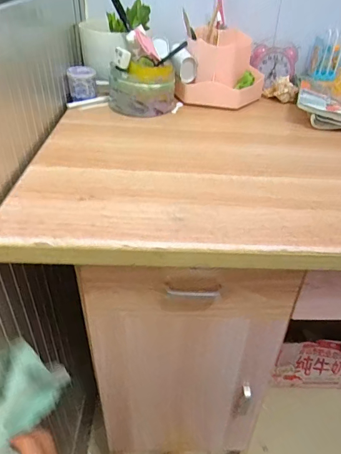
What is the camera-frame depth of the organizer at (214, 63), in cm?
72.4
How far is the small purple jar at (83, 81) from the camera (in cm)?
69.5
